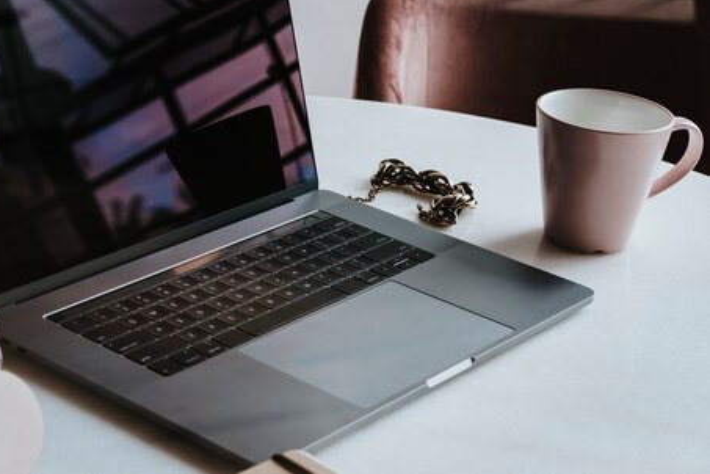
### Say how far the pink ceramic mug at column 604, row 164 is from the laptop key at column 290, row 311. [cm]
~24.5 centimetres.

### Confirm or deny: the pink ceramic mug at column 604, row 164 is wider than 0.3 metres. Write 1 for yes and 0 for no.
0

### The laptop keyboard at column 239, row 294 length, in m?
~0.252 metres.

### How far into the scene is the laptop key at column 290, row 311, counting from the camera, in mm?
~1216 millimetres.

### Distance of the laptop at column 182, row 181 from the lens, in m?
~1.340 metres.

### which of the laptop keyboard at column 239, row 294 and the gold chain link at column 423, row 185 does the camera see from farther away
The gold chain link.

